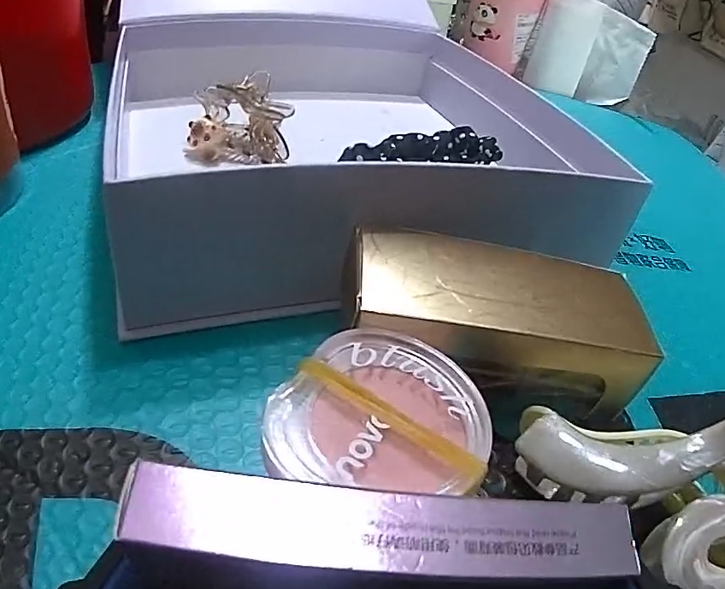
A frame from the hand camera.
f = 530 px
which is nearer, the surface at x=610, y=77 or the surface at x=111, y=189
the surface at x=111, y=189
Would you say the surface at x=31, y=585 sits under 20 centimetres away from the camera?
yes
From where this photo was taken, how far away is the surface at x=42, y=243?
19.4 centimetres
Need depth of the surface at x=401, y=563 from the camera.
7.0 centimetres
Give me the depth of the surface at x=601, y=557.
7.7 centimetres
